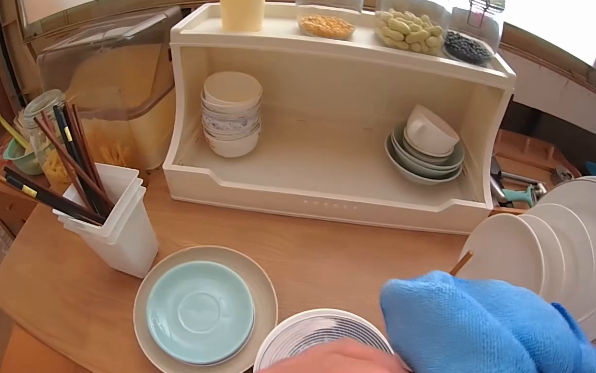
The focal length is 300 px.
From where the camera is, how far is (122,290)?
0.371 meters

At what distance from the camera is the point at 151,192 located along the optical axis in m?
0.528

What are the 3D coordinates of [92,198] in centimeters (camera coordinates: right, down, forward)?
(-28.3, 1.4, 34.1)

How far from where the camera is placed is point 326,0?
0.385 meters

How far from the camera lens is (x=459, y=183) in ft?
1.751

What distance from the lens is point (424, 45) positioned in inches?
15.60

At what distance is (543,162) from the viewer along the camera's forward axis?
59.6 cm

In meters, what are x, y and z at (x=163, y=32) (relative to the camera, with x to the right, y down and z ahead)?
(-0.259, -0.297, 0.480)

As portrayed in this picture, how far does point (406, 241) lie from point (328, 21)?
0.374 meters

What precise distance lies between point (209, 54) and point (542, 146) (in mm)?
905

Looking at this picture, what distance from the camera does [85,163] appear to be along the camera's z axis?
12.91 inches

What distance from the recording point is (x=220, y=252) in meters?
0.405

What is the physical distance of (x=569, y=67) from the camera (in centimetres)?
46.3

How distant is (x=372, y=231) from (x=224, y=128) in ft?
1.002

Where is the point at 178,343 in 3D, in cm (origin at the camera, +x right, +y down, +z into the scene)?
(-15.0, 19.4, 31.5)

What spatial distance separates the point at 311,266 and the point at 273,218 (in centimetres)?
10.9
